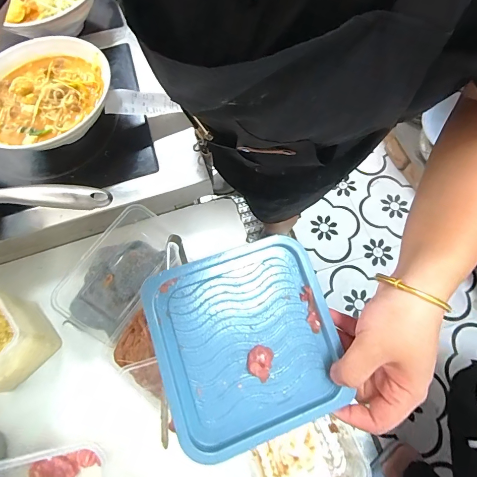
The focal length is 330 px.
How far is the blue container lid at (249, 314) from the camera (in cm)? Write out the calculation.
Opposite edges: (214, 254), (271, 439)
True size ≈ 16.5 cm
Size in pixels = √((271 - 214)² + (439 - 254)²) = 194 px
Depth = focal length · true size / size in pixels = 330 · 16.5 / 194 = 28.1 cm
